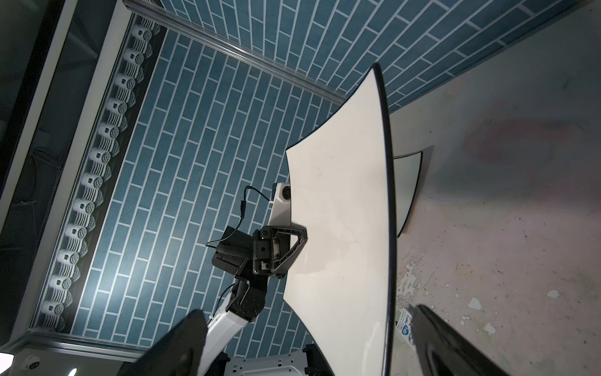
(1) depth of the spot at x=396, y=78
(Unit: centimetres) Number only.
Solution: 64.6
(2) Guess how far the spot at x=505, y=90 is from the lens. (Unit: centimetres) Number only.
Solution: 40.2
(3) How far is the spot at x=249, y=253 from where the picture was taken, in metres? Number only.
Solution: 0.362
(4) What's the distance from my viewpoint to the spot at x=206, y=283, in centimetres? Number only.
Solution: 76.5
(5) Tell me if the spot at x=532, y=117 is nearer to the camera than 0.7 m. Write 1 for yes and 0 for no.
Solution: 1
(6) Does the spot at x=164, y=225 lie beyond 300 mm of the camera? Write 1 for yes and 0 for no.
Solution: 1
